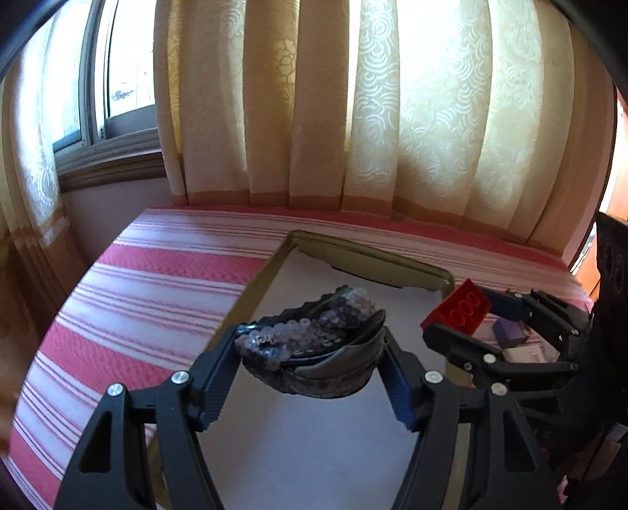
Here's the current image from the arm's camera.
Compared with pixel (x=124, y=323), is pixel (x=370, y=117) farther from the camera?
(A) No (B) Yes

B

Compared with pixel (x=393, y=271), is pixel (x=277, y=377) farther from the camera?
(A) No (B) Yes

A

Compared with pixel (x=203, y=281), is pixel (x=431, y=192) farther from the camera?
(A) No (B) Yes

B

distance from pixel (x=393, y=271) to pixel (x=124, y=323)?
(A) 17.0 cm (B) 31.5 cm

B

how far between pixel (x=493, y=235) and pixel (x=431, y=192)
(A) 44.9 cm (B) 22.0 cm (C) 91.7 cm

B

